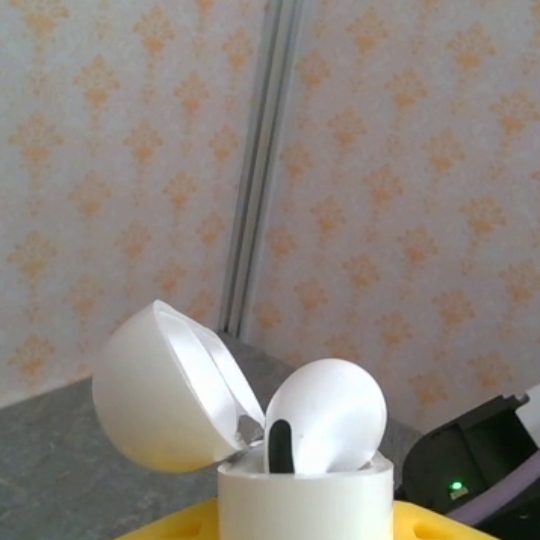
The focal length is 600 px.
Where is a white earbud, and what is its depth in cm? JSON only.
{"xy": [327, 412], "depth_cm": 7.0}
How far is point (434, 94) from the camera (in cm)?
73.1
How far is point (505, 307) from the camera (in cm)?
73.7
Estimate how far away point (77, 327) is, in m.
0.738
